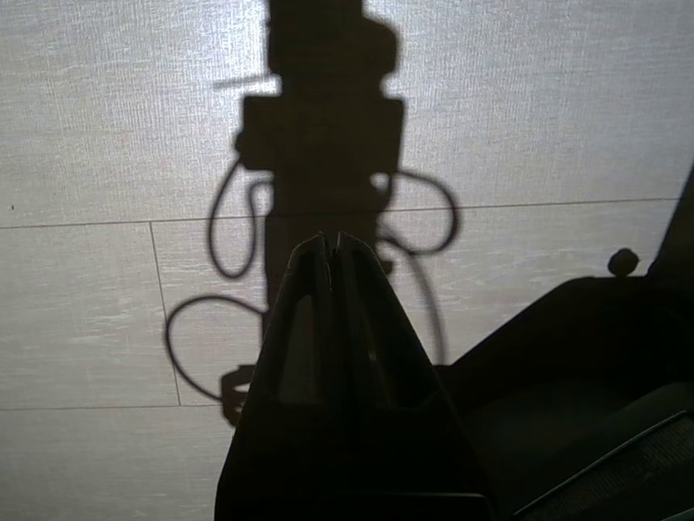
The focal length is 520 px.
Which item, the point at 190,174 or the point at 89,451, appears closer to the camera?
the point at 190,174

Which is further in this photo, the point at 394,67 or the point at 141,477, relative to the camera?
the point at 141,477

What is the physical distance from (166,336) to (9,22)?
11.21 inches

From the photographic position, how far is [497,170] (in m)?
0.442

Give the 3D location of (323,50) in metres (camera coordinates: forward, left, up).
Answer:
(0.393, 0.019, 0.158)

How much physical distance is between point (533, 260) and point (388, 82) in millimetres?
202

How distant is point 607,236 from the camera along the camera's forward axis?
473 millimetres

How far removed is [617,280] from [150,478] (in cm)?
50.6

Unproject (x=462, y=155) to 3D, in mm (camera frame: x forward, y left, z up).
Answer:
(434, -91, 85)

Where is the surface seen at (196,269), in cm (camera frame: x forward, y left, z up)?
(44.7, 13.5, -0.8)

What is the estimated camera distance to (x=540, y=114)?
0.428m

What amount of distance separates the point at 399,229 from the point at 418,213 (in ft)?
0.069

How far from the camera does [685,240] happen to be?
0.481 meters

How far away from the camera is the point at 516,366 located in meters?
0.515

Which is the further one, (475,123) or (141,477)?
(141,477)

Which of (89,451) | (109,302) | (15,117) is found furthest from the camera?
(89,451)

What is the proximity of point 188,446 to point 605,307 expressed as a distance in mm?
429

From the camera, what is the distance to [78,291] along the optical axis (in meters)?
0.445

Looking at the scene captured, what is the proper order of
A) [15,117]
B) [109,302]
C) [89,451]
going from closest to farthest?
[15,117] → [109,302] → [89,451]

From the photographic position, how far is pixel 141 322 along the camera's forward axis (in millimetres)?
462

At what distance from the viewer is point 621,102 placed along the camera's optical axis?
43.0 centimetres

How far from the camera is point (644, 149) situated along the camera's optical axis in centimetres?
44.7

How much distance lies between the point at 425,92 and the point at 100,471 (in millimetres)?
497
